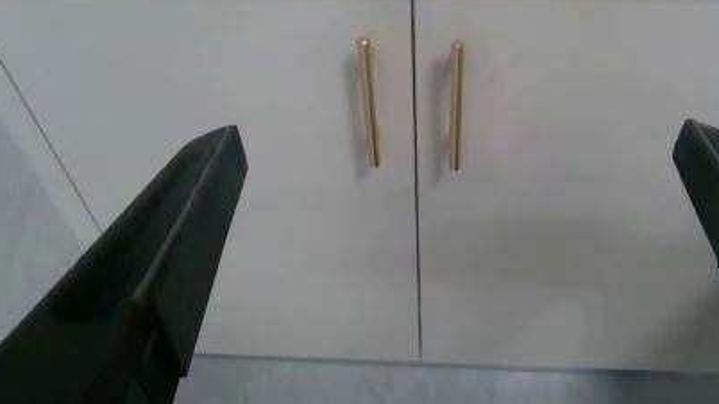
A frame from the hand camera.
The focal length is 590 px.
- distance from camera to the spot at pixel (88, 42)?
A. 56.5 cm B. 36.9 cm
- A
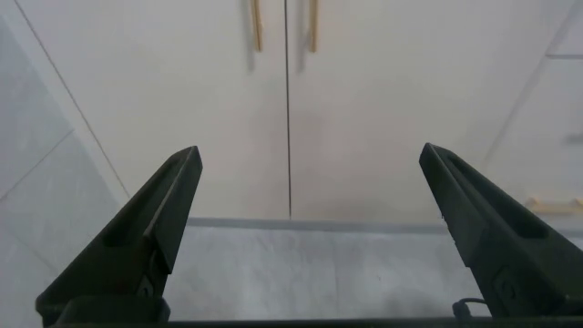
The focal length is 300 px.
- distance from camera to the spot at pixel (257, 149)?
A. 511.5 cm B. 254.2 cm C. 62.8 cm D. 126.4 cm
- C
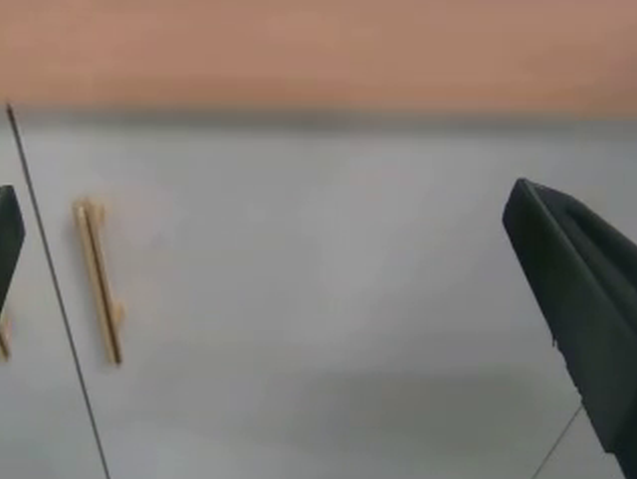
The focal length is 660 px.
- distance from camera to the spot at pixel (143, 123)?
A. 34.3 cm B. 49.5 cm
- A
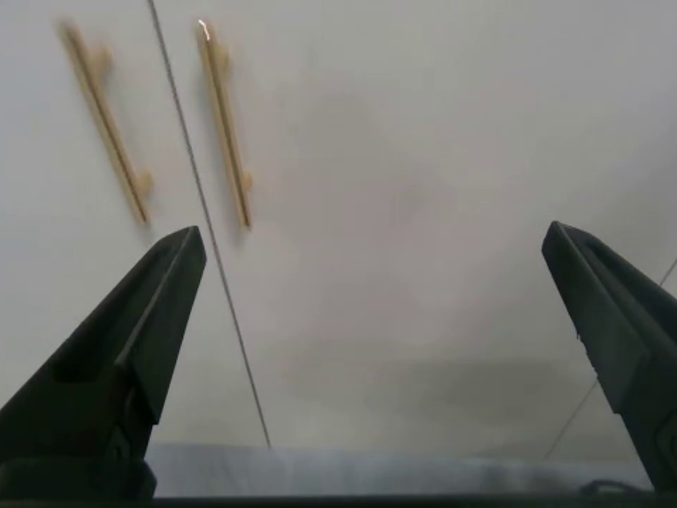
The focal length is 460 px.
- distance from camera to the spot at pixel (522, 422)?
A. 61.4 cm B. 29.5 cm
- A
